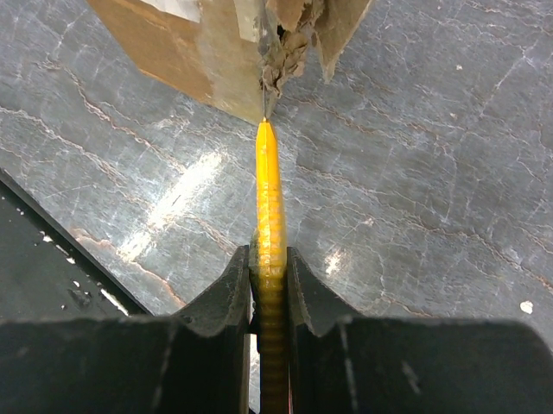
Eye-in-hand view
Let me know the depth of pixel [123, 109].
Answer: 19.1 cm
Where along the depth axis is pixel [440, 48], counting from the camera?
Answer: 18.1 cm
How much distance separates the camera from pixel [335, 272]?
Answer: 18.8 cm
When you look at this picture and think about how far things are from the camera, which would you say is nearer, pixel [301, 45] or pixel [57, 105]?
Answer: Pixel [301, 45]
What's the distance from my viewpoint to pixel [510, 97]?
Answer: 18.0 cm
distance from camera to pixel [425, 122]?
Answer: 18.3 cm
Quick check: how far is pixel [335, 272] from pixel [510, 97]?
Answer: 13.4 cm
